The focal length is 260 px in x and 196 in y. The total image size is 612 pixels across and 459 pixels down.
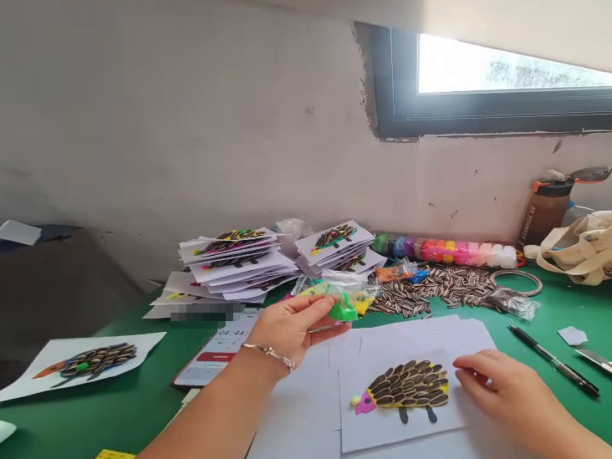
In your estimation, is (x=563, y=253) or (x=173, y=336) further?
(x=173, y=336)

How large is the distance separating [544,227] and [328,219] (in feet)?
1.58

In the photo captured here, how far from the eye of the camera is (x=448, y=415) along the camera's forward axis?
228 mm

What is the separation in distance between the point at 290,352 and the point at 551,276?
0.50 meters

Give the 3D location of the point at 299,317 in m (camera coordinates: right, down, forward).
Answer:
(-0.005, 0.123, 0.281)

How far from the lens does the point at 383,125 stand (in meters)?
0.48

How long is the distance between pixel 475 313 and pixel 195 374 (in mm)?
412

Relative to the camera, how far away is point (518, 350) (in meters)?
0.27

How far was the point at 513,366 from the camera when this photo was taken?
0.20 metres

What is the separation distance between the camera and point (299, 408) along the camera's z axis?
11.65 inches

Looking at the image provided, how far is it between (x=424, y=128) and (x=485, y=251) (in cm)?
34.0

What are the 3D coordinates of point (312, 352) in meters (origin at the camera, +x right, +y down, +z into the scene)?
(0.010, 0.234, 0.372)

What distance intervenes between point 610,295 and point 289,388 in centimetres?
56.4

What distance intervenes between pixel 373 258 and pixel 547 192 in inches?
16.08

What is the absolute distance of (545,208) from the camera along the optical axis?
16.29 inches

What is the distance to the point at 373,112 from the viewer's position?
1.566 feet

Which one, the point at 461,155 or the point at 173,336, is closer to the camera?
the point at 461,155

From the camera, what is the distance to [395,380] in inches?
10.96

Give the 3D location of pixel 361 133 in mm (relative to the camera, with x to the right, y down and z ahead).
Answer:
(109, -243, 504)

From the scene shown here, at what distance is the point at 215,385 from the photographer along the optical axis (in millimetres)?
244
